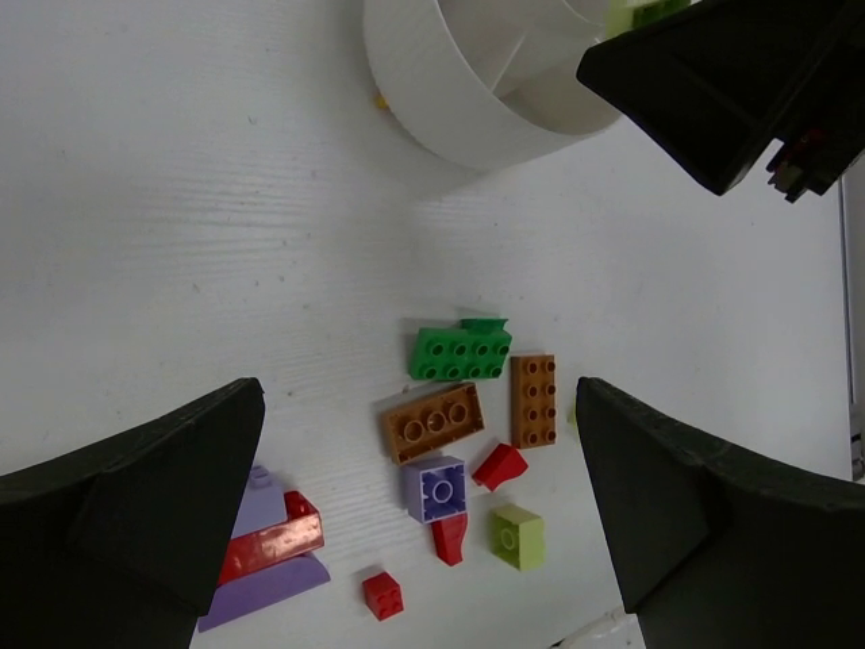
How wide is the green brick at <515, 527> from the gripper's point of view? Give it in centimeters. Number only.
3.8
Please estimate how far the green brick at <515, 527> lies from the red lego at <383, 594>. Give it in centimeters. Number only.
9.2
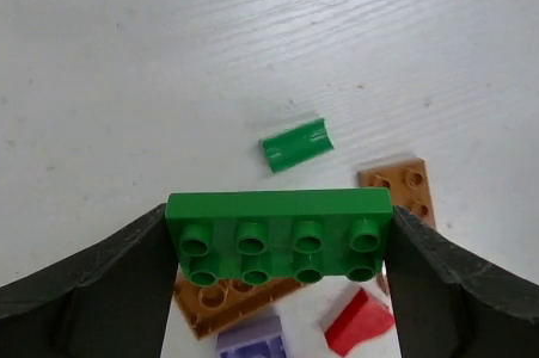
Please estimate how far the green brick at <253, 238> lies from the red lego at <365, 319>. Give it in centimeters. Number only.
11.4
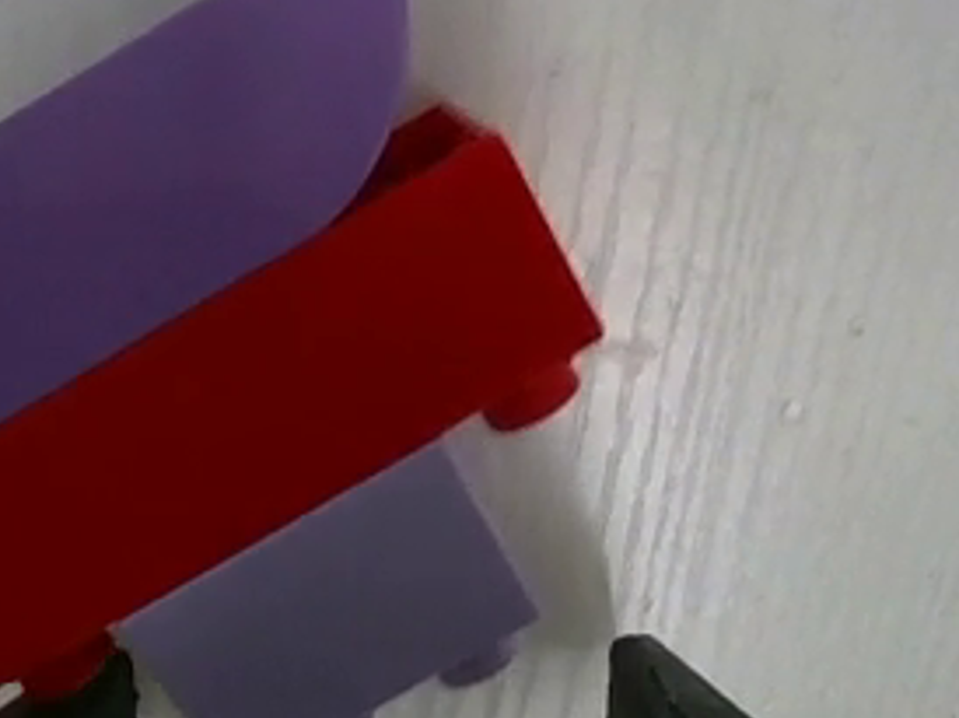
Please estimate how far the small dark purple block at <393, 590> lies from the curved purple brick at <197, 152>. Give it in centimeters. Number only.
4.0
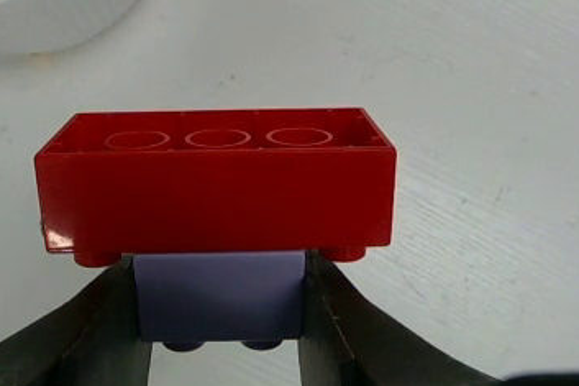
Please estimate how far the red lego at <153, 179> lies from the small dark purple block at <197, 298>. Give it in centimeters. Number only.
2.5
